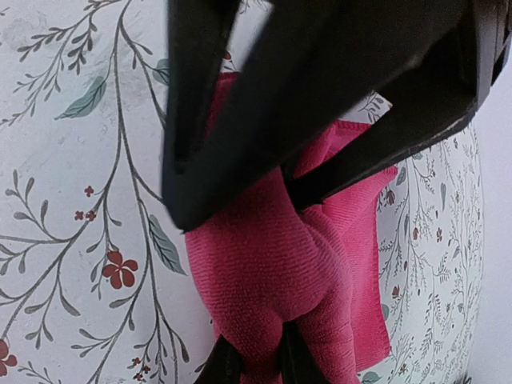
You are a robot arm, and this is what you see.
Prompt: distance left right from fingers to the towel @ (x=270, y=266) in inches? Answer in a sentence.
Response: The lateral offset of the towel from the gripper fingertips is 0.1 in right.

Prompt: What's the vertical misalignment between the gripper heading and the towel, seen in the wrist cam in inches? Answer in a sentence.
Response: The gripper-frame vertical offset from the gripper line to the towel comes out to 1.5 in up.

